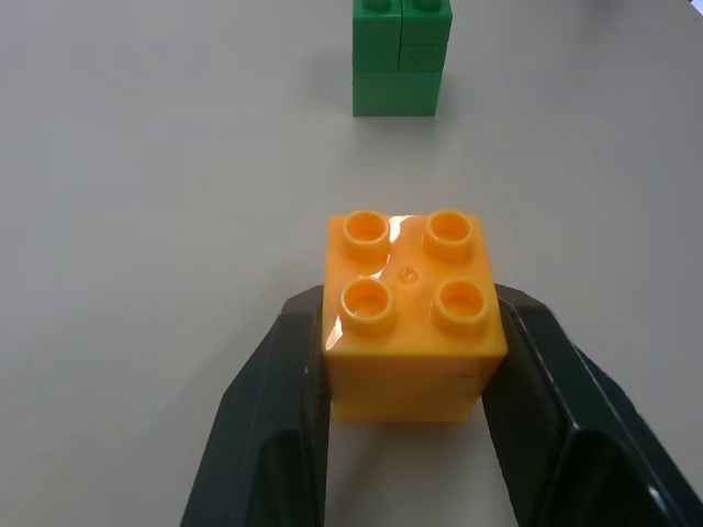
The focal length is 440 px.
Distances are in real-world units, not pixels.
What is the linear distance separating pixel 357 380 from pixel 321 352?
11 mm

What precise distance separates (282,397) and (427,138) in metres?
0.118

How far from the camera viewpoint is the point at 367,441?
0.300 ft

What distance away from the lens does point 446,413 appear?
9.1cm

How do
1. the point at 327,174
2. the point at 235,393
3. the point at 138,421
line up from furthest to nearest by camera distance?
the point at 327,174
the point at 138,421
the point at 235,393

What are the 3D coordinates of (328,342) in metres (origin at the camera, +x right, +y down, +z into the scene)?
(-0.004, 0.013, 0.075)

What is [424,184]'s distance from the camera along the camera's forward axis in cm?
14.3

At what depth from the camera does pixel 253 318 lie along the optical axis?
111 millimetres

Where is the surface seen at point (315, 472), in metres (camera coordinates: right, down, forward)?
(-0.005, 0.031, 0.064)

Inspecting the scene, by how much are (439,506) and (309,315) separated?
4.6 cm

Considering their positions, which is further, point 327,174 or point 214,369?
point 327,174

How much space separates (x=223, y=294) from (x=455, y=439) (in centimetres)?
6.8

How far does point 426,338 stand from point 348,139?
0.100 m

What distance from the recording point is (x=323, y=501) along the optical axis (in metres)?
0.070

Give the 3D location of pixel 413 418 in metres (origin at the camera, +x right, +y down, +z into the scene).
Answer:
(0.013, 0.032, 0.090)

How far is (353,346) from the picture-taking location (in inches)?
2.90

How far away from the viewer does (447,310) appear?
73 millimetres

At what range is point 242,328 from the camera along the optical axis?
0.360ft

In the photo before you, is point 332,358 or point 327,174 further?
point 327,174

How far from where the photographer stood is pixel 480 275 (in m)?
0.081

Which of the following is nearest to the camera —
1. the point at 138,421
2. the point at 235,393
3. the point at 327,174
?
the point at 235,393

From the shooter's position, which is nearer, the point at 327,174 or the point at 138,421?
the point at 138,421
